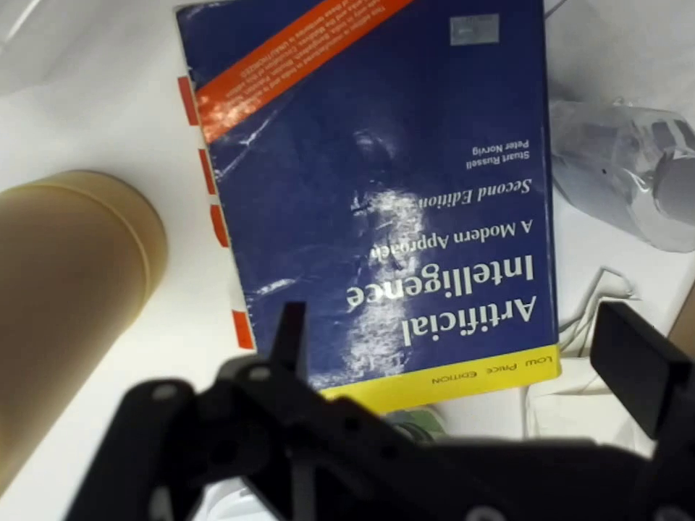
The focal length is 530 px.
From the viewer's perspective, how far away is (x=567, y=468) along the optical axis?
3.52 inches

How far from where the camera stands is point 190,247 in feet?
1.10

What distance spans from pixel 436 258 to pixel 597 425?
0.19 meters

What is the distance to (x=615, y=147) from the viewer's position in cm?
24.5

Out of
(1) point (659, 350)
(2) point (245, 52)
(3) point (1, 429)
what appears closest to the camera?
(1) point (659, 350)

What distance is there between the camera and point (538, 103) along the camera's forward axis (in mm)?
283

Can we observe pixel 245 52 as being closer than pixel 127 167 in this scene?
Yes

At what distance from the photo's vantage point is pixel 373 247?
30.5cm

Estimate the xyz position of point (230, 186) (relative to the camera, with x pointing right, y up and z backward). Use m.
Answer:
(-0.063, 0.040, -0.288)

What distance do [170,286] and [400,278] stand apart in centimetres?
14.8

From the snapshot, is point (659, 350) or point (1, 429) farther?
point (1, 429)

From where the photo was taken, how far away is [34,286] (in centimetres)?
19.8

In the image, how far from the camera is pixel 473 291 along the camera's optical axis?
1.036 ft

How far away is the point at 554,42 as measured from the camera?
315 mm

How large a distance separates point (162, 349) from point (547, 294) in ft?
0.82

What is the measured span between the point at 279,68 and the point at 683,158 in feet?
0.63

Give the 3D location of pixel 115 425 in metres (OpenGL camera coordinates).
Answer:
(-0.043, -0.031, -0.098)

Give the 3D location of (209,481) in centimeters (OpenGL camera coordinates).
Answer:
(-3.0, -4.8, -11.5)

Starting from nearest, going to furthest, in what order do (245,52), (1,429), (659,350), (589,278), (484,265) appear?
1. (659,350)
2. (1,429)
3. (245,52)
4. (484,265)
5. (589,278)

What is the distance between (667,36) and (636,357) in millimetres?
270

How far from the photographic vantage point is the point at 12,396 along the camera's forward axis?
0.552ft

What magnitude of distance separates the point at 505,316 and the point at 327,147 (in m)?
0.15

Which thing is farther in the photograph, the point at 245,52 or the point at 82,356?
the point at 245,52
